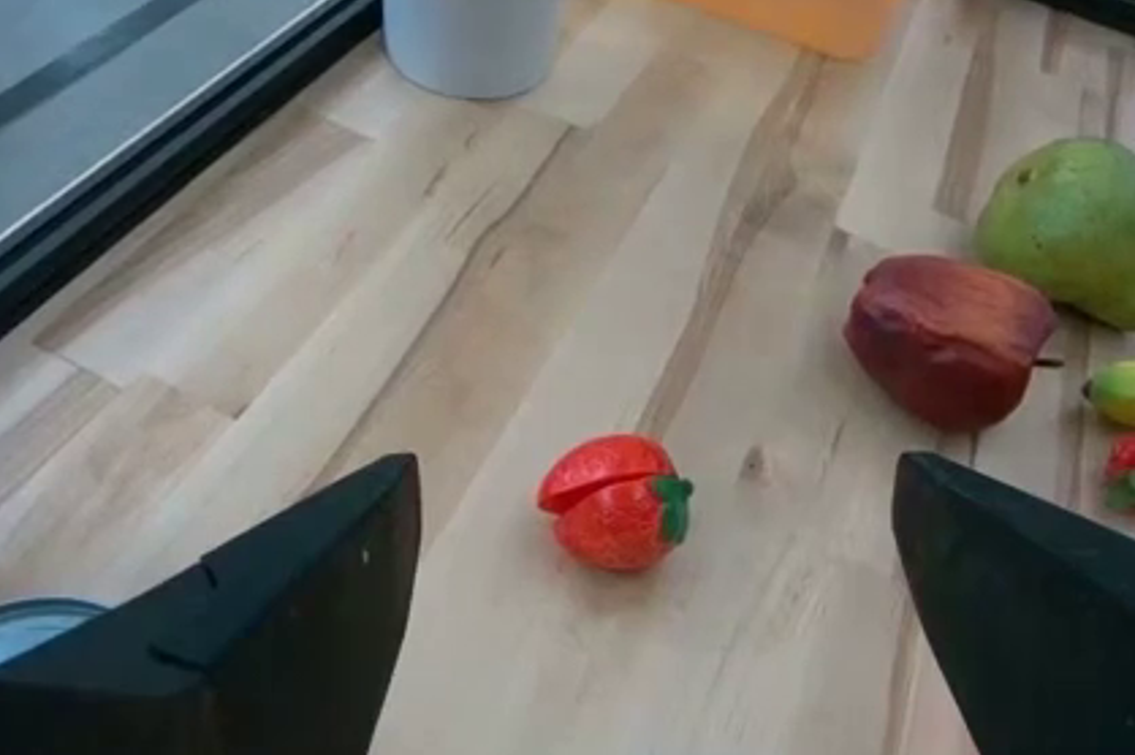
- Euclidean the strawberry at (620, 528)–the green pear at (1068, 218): 0.254 metres.
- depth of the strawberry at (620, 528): 0.284 metres.
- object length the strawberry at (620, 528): 0.044 metres.
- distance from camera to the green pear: 0.387 metres.
